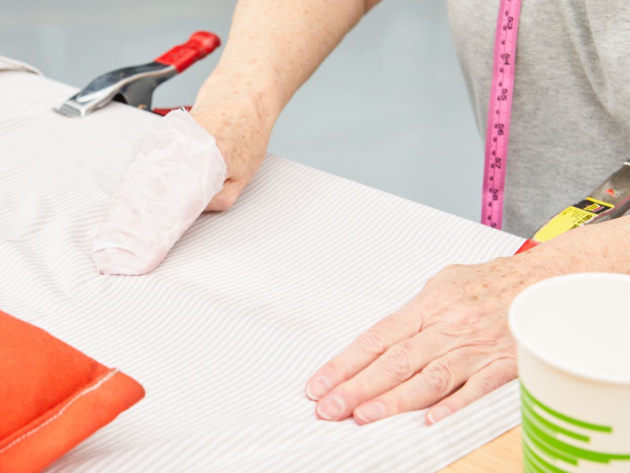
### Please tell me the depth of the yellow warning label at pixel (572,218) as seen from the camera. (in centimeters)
75.7

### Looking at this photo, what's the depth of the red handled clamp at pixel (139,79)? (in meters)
1.002

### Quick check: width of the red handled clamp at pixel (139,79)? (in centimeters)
4.4

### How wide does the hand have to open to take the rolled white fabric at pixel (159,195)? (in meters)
0.055

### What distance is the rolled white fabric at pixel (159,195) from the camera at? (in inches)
30.9

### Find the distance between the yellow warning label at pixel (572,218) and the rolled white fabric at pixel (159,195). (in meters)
0.272

